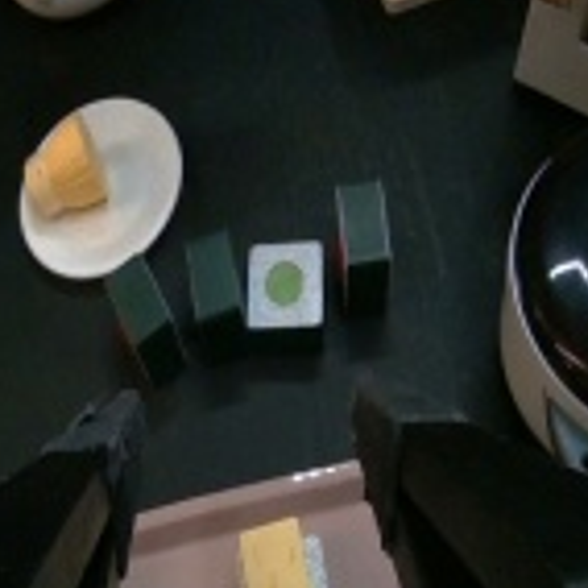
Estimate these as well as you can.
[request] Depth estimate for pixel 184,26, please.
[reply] 43.5 centimeters
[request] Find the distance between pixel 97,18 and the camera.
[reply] 44.5 centimeters
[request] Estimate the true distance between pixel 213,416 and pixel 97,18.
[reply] 24.6 centimeters
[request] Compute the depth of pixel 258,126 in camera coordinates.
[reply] 39.3 centimeters
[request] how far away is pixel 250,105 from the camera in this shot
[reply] 40.0 centimeters
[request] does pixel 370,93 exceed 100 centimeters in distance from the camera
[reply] nope
